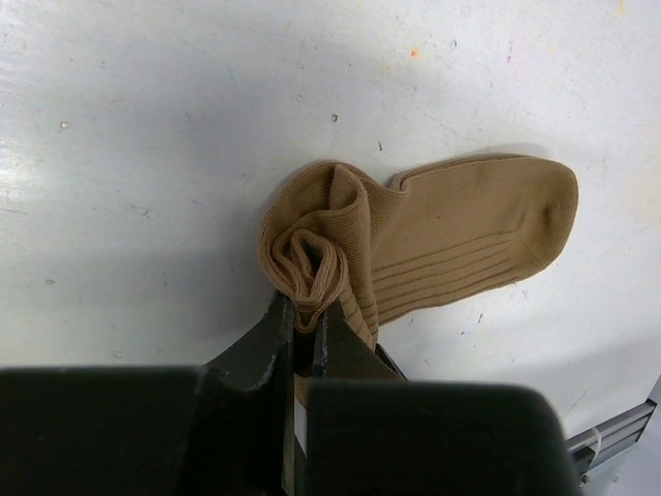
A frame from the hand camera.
- depth at the spot at (622, 322): 39 centimetres
- depth reading for the spot at (382, 64): 16 centimetres
- the spot at (438, 350) vs the spot at (310, 131) nearer: the spot at (310, 131)
- the spot at (441, 355) camera distance: 25 centimetres
- the spot at (183, 291) camera depth: 15 centimetres
